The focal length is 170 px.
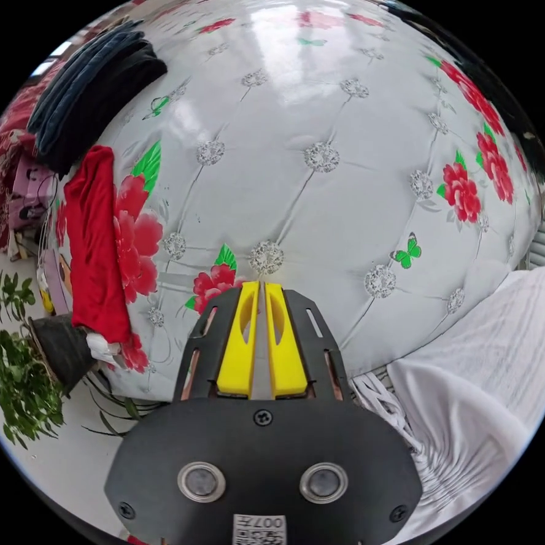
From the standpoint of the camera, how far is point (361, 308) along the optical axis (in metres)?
0.163

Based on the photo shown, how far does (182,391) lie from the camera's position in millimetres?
53

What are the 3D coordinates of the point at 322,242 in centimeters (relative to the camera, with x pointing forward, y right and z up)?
(16.1, 4.8, 2.9)

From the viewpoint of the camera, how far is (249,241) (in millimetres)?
173

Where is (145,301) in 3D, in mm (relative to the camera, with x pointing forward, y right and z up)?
(214, -192, -40)

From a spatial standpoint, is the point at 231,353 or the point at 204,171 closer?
the point at 231,353

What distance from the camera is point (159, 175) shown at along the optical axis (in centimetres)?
17.1

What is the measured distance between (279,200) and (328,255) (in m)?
0.071

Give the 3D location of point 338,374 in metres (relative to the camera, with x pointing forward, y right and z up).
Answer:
(0.063, 0.029, -0.043)

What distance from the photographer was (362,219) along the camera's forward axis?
0.151 meters

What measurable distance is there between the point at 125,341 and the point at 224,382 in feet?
0.980

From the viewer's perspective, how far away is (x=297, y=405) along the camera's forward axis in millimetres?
47

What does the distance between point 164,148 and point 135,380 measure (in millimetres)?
451

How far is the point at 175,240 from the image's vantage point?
185 mm

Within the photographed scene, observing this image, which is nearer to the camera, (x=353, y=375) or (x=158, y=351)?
(x=353, y=375)

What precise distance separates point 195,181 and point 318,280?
0.172 m

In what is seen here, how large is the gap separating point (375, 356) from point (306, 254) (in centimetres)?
14.6

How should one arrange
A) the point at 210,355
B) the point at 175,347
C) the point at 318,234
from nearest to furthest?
1. the point at 210,355
2. the point at 318,234
3. the point at 175,347

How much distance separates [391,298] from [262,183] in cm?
17.7

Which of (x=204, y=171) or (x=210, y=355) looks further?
(x=204, y=171)

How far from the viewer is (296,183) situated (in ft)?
0.509

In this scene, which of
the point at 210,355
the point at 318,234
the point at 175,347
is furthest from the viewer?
the point at 175,347

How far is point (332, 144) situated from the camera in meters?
0.141
